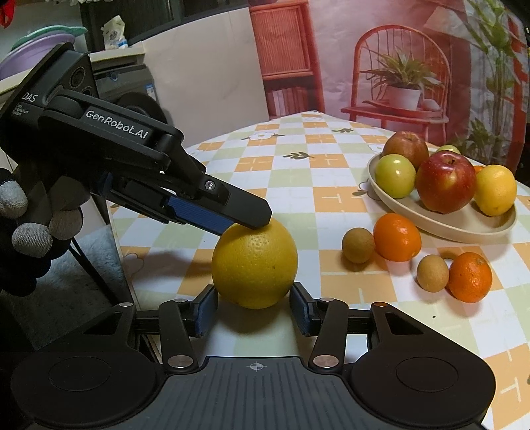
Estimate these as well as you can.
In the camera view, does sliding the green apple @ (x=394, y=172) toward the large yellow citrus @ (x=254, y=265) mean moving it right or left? Left.
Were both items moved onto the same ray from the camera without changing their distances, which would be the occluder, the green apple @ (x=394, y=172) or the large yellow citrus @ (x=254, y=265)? The large yellow citrus.
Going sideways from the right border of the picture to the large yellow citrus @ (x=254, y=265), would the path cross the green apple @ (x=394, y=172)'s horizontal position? Yes.
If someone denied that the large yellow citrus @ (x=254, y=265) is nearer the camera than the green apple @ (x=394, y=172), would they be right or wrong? Wrong.
